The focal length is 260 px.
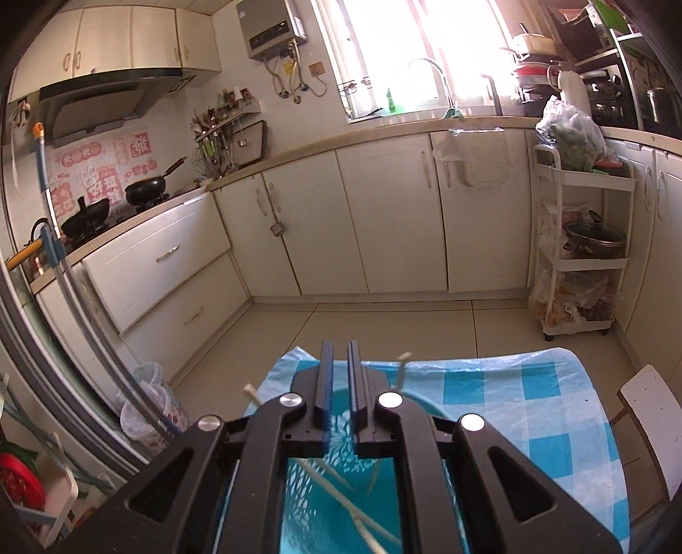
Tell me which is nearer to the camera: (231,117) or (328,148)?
(328,148)

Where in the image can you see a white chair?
[648, 405]

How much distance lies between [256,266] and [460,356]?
1105 millimetres

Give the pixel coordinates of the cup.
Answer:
(341, 490)

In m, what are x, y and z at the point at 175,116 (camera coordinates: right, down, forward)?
(-1.252, -1.282, 1.369)

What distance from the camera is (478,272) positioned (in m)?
1.007

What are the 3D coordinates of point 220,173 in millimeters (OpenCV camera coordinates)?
(-845, -789, 1570)

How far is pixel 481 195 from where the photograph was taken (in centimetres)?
83.9

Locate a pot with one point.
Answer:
[601,245]

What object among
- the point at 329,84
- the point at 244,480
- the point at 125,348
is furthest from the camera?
the point at 329,84

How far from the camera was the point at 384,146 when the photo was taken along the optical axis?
34.32 inches

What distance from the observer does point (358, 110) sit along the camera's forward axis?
131.1cm

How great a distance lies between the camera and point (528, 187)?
0.749m

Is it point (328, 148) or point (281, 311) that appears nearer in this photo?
point (328, 148)

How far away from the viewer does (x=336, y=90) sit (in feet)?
4.042

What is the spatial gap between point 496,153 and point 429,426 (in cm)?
87.5

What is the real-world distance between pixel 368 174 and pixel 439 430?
1005mm

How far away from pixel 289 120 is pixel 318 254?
0.941 meters

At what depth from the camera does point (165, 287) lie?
0.965 meters

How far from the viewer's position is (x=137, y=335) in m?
0.829
